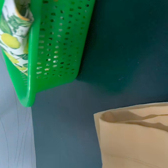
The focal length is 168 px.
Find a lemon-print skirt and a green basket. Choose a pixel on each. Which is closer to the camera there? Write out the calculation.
Lemon-print skirt: at (14, 27), depth ≈ 16.5 cm
Green basket: at (61, 27), depth ≈ 22.0 cm
Comparison: 16.5 < 22.0
Closer: lemon-print skirt
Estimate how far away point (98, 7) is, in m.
0.241
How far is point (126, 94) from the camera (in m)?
0.214
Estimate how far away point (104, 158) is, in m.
0.223
